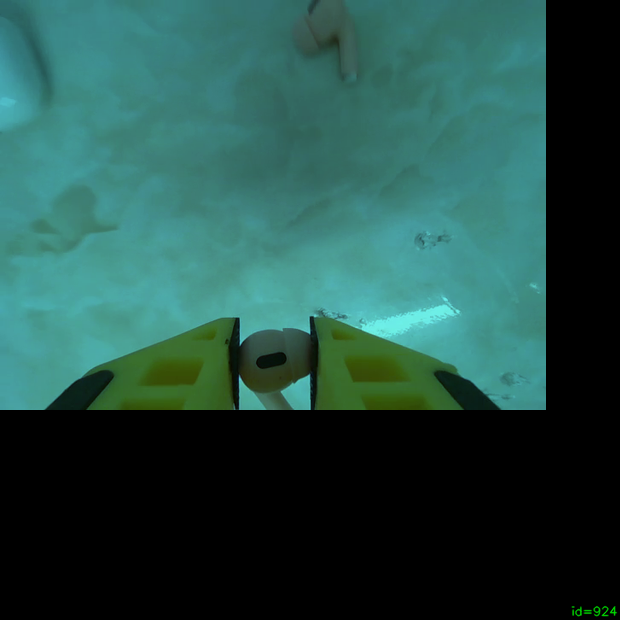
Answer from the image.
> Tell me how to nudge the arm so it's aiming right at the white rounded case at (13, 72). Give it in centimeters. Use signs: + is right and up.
-10.5, 6.4
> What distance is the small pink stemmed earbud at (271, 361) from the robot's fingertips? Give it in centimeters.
1.0
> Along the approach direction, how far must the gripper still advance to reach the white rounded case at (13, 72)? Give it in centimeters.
7.6
